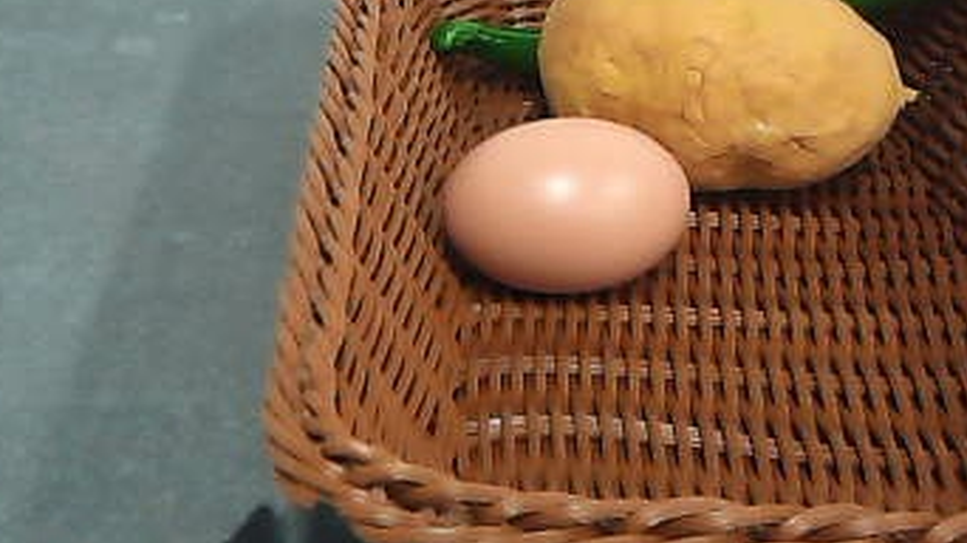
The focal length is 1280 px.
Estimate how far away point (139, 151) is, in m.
0.416
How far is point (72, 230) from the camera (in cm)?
37.7
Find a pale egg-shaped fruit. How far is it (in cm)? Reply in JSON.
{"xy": [561, 205], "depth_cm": 30.0}
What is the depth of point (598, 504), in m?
0.194
